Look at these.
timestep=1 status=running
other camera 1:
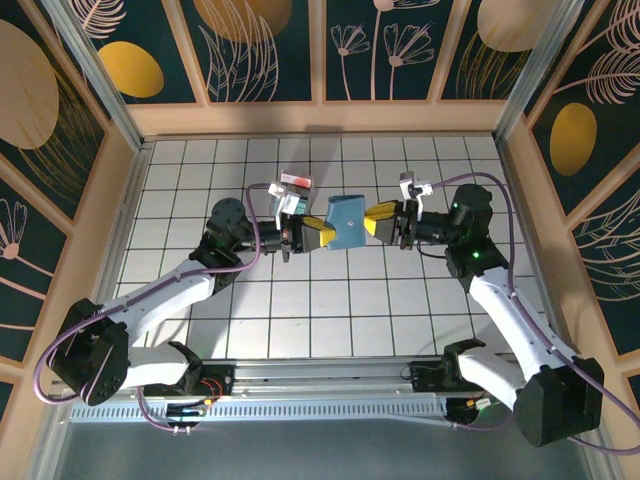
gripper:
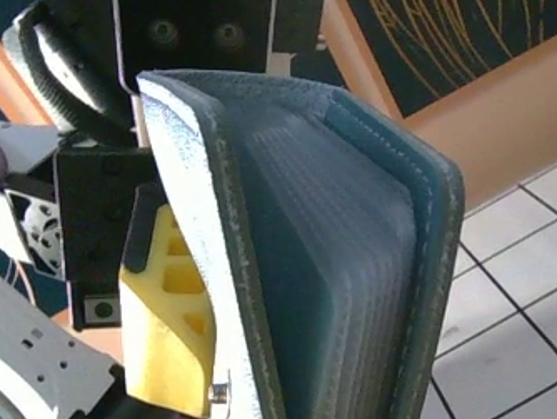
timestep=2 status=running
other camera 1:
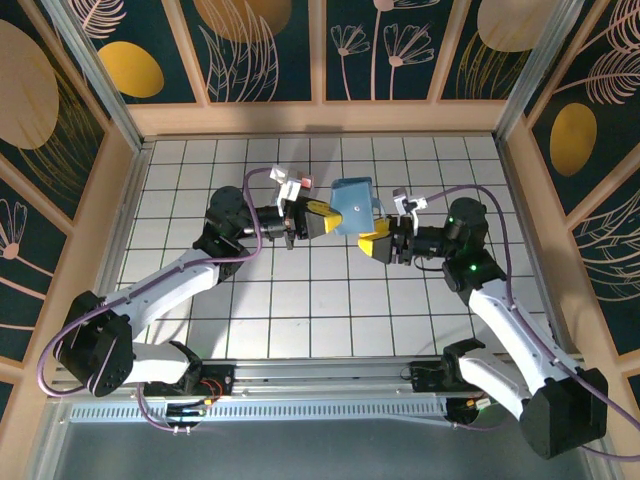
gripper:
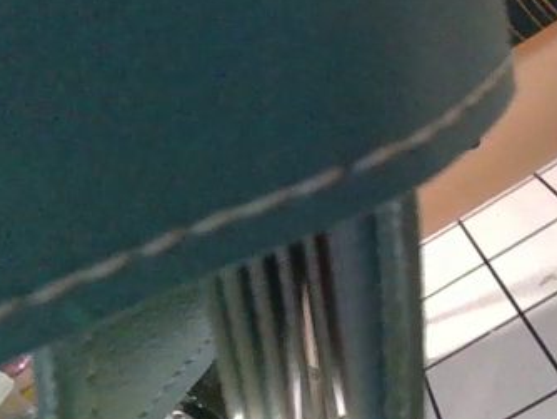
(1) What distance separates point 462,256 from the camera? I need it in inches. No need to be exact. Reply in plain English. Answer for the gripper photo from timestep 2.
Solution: Point 462,256 sits about 26in away.
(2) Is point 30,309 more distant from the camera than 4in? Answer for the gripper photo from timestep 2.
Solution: no
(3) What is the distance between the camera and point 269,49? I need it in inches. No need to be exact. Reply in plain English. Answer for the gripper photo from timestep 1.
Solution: 8in.
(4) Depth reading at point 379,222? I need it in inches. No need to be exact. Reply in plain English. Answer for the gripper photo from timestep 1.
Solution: The camera is 3in from point 379,222.
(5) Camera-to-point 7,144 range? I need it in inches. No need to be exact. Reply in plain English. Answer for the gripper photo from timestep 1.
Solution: Roughly 14in.
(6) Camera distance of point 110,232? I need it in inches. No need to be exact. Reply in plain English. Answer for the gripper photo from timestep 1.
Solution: 8in from the camera.
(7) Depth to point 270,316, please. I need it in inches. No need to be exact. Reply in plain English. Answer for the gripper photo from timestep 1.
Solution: Point 270,316 sits about 3in away.
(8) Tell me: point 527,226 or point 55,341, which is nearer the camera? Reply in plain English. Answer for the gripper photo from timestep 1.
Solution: That would be point 55,341.
